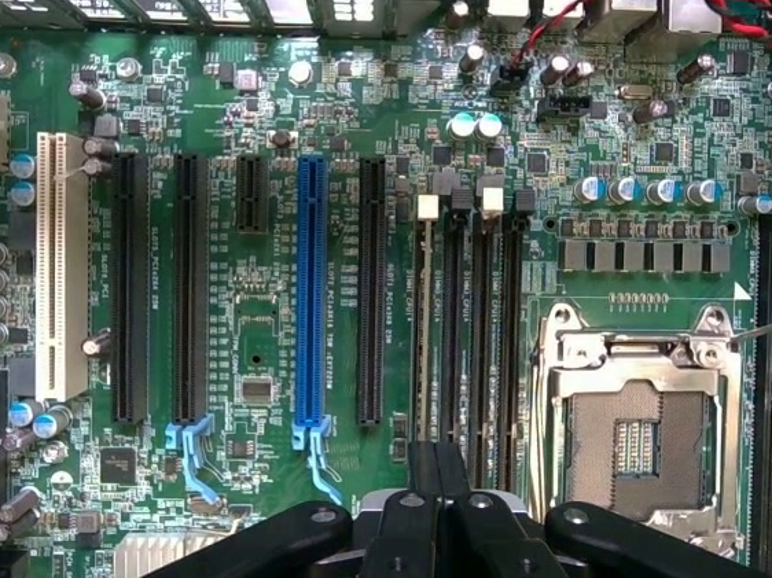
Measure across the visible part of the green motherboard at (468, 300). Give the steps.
Physical span: about 26.3 cm
Endpoints: (9, 305), (754, 298)
Span in pixels = sqrt((754 - 9)^2 + (305 - 298)^2) = 745 px
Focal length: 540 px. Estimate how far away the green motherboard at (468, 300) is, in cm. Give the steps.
Distance = focal length * physical span / span in pixels = 540 * 26.3 / 745 = 19.1 cm
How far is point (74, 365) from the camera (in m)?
0.177
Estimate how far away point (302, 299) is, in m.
0.179
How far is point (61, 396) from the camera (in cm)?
17.1
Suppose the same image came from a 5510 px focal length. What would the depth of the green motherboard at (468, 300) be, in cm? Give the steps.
Distance = focal length * physical span / span in pixels = 5510 * 26.3 / 745 = 194.5 cm
